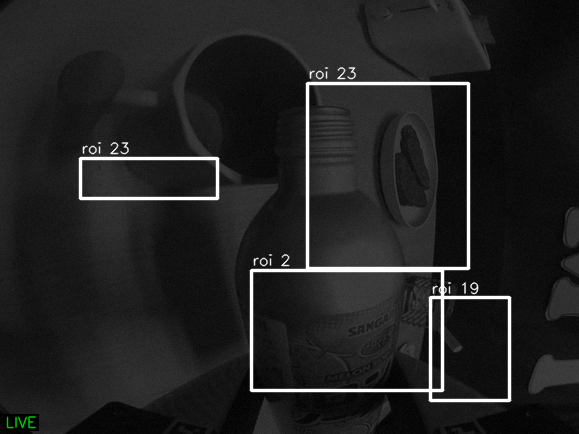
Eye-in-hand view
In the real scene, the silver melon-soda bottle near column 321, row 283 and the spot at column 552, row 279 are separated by 29.8 in, point to point.
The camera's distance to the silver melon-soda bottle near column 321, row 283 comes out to 3.2 in.
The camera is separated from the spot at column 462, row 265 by 25.7 in.
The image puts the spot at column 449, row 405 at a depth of 2.9 in.
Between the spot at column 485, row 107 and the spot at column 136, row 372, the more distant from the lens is the spot at column 485, row 107.
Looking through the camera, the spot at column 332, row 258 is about 3.2 in away.
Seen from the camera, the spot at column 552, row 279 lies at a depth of 19.2 in.
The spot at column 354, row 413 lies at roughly 3.8 in from the camera.
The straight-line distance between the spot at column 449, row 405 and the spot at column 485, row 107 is 29.6 in.
